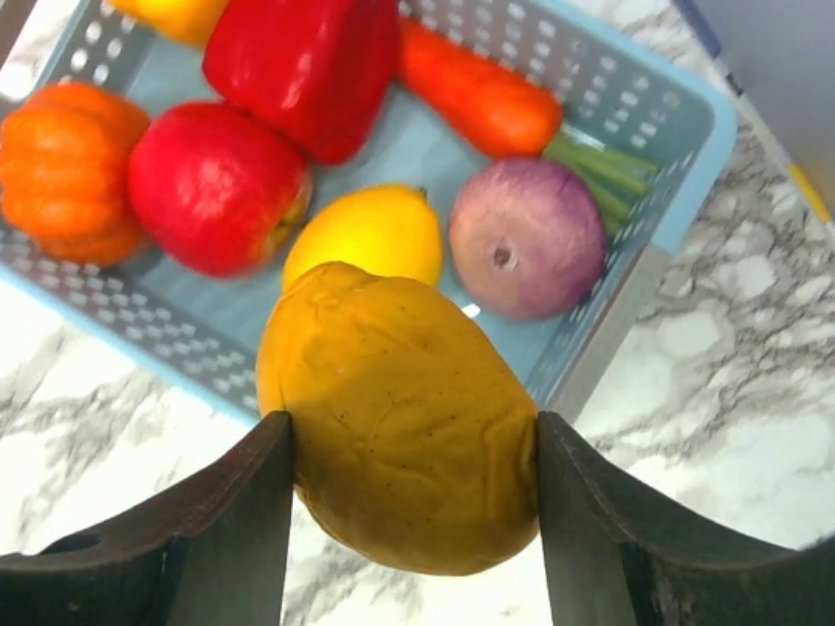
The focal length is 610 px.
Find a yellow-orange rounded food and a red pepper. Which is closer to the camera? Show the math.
Yellow-orange rounded food: pixel (403, 414), depth ≈ 13.2 cm
Red pepper: pixel (302, 42), depth ≈ 25.1 cm
Comparison: 13.2 < 25.1
Closer to the camera: yellow-orange rounded food
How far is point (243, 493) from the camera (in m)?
0.095
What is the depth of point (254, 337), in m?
0.327
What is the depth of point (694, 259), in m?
0.320
